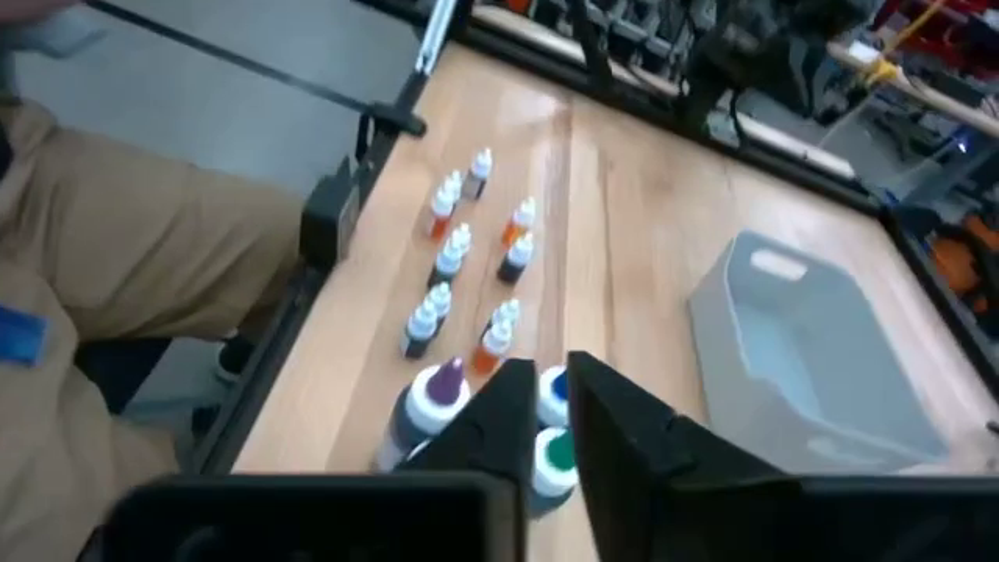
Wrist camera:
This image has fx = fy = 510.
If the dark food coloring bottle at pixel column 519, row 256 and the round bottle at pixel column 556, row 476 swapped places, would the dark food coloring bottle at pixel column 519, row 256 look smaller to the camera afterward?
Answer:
No
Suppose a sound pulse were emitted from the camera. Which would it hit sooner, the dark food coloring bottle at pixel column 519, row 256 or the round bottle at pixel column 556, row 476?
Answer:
The round bottle
